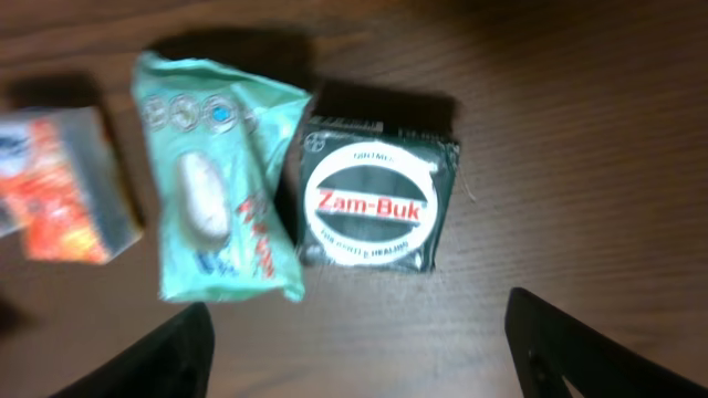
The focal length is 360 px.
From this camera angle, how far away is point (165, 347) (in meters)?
0.067

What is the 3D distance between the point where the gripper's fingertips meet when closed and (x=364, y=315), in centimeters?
11.6

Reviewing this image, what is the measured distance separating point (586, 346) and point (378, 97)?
12.0 centimetres

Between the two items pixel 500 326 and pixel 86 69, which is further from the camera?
pixel 86 69

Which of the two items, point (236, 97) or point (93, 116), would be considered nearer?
point (236, 97)

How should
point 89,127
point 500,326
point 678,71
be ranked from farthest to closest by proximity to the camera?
point 89,127, point 678,71, point 500,326

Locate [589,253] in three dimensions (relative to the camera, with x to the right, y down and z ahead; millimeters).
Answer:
(115, 27, 171)

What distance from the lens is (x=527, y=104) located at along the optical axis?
150mm

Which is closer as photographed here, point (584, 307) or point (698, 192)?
point (698, 192)

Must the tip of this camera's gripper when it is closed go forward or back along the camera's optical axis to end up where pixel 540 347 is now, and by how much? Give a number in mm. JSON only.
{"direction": "back", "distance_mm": 22}

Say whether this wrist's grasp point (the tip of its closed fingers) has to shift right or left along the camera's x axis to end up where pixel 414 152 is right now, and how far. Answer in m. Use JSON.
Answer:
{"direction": "right", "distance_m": 0.025}

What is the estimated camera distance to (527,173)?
0.161 metres

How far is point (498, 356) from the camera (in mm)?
203

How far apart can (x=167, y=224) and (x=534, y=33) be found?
6.85 inches

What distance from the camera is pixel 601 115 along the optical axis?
0.482 ft

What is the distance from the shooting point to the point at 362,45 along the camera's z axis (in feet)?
0.490

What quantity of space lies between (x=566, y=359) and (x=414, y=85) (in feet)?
0.386

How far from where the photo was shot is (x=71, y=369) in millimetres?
263

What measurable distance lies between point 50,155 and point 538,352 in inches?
7.60

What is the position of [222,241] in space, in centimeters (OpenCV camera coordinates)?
(-5.6, 1.9, 15.7)

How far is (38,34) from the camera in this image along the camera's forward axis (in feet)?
0.542

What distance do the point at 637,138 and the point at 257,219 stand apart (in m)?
0.164

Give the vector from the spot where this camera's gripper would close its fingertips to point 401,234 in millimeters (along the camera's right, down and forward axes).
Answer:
(22, -19, 60)

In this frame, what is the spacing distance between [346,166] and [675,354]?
0.655ft

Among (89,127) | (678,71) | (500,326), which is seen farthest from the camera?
(89,127)

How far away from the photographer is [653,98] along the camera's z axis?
0.466ft

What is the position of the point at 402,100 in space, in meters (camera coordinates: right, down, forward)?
(0.022, -0.042, 0.156)
